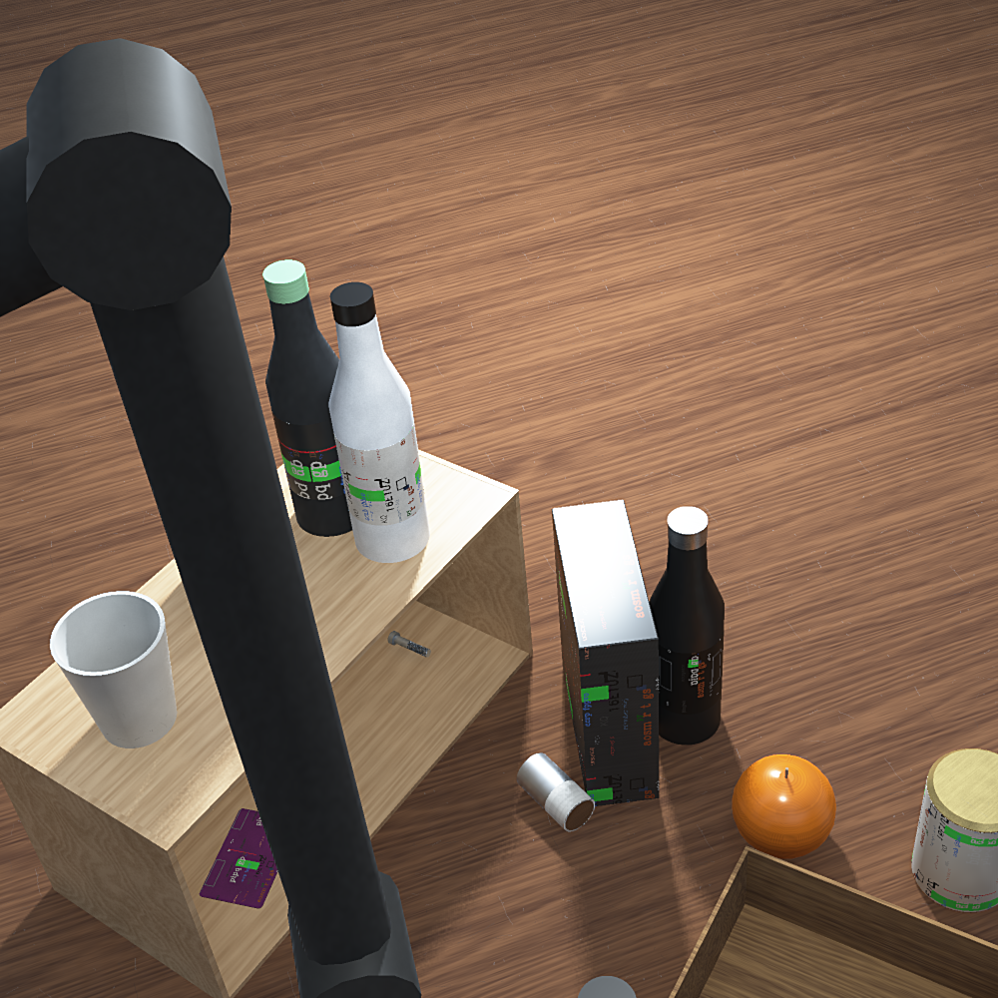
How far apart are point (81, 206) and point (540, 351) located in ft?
3.85

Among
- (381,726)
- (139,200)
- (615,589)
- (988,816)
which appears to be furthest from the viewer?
(381,726)

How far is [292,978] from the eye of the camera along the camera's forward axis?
1.12m

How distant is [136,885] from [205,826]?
165mm

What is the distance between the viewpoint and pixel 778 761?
1.15 meters

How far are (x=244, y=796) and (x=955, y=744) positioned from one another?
1.945 ft

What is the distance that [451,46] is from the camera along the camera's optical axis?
2.28 m

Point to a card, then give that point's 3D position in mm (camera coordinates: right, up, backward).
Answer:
[243, 864], at (-205, -293, -1192)

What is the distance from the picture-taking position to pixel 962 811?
105.5cm

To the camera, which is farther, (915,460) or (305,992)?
(915,460)

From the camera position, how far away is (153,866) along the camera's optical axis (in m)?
1.01

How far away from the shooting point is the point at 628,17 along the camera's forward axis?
2.31 metres

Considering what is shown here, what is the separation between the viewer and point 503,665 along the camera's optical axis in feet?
4.37

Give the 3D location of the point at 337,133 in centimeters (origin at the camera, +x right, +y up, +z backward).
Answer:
(-22.7, 51.6, -210.3)

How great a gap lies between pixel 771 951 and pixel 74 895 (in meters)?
0.54

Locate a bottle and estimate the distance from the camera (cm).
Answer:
[375,435], 107.6 cm

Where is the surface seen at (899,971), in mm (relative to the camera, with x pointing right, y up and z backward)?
(291, -344, -1084)

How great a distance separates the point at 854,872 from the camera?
1151mm

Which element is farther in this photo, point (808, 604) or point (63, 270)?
point (808, 604)
